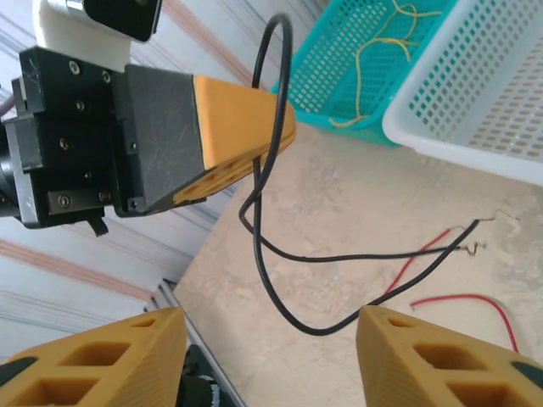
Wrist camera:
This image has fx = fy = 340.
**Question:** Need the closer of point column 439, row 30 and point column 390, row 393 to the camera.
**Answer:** Point column 390, row 393.

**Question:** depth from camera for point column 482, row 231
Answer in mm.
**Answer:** 352 mm.

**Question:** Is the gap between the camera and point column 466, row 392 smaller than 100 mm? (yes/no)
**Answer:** Yes.

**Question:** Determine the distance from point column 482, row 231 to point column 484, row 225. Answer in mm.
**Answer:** 7 mm.

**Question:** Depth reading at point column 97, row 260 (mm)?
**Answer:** 667 mm.

